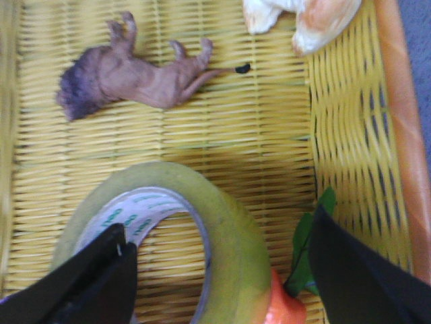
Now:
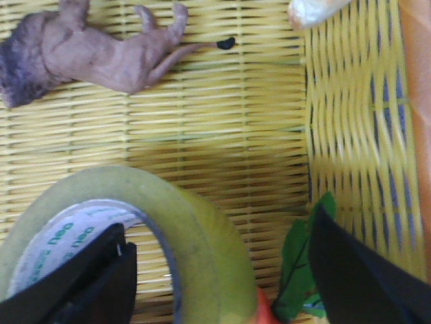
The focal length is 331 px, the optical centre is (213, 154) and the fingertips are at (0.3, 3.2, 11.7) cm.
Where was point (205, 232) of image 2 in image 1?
[228, 208]
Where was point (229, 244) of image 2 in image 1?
[248, 220]
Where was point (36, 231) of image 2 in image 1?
[93, 214]
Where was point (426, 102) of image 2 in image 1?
[403, 109]
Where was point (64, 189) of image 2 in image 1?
[117, 180]
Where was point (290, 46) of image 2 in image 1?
[296, 70]
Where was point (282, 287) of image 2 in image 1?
[293, 269]
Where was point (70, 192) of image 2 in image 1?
[121, 183]
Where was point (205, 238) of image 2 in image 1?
[228, 212]
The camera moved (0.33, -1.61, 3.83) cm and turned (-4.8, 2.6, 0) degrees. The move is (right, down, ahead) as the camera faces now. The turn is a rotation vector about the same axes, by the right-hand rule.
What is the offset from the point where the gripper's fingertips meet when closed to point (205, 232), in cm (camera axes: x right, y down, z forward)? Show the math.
In image 1: (228, 208)
Lens distortion: small
Without the rotation = (228, 208) rotated by (4.8, -2.6, 0) degrees = (213, 180)
Parallax in y = 180 − 232 = -52 px
Pixels from centre = 180 − 154 = 26 px
Depth = (focal length × move down − pixels from centre × move ahead) / parallax = (331 × (-1.61) − 26 × 3.83) / (-52) = (-532.91 − 99.58) / (-52) = -632.49 / (-52) = 12.2 cm
Right of the camera = (x − centre x) × depth / focal length = (205 − 213) × 12.2 / 331 = -0.3 cm
Down from the camera = (y − centre y) × depth / focal length = (232 − 154) × 12.2 / 331 = 2.9 cm
From the fingertips = (right, down, depth) − fingertips = (-0.3, 2.9, 12.2) − (0.3, 3.2, 11.7) = (-0.6, -0.3, 0.5) cm
Between the fingers? maybe
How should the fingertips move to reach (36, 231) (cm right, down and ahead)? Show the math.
In image 1: (93, 214)
Lens distortion: small
Without the rotation = (93, 214) rotated by (4.8, -2.6, 0) degrees = (77, 187)
Parallax in y = 187 − 231 = -44 px
Pixels from centre = 187 − 154 = 33 px
Depth = (focal length × move down − pixels from centre × move ahead) / parallax = (331 × (-1.61) − 33 × 3.83) / (-44) = (-532.91 − 126.39) / (-44) = -659.3 / (-44) = 15.0 cm
Right of the camera = (x − centre x) × depth / focal length = (36 − 213) × 15.0 / 331 = -8.0 cm
Down from the camera = (y − centre y) × depth / focal length = (231 − 154) × 15.0 / 331 = 3.5 cm
From the fingertips = (right, down, depth) − fingertips = (-8.0, 3.5, 15.0) − (0.3, 3.2, 11.7) = (-8.3, 0.3, 3.3) cm
Between the fingers? no
